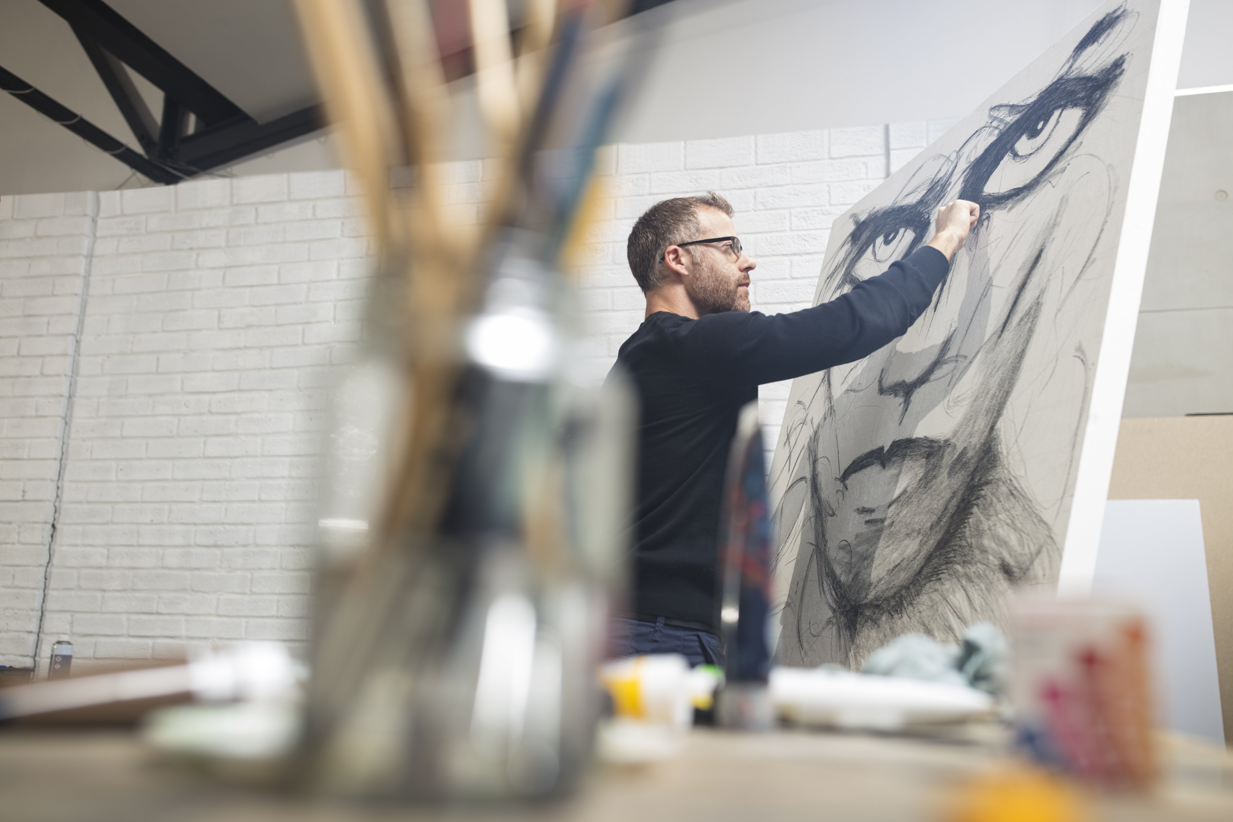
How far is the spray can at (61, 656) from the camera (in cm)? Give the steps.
Edges: (64, 639), (58, 678)
Real size ~ 13.7 cm
Size in pixels = sqrt((64 - 58)**2 + (678 - 639)**2) = 39 px
Focal length ~ 840 px
Distance from the camera = focal length * real size / size in pixels = 840 * 13.7 / 39 = 295.1 cm
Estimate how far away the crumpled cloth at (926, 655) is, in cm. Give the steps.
Edges: (865, 660), (1006, 686)
Real size ~ 11.9 cm
Size in pixels = sqrt((1006 - 865)**2 + (686 - 660)**2) = 143 px
Distance from the camera = focal length * real size / size in pixels = 840 * 11.9 / 143 = 69.9 cm
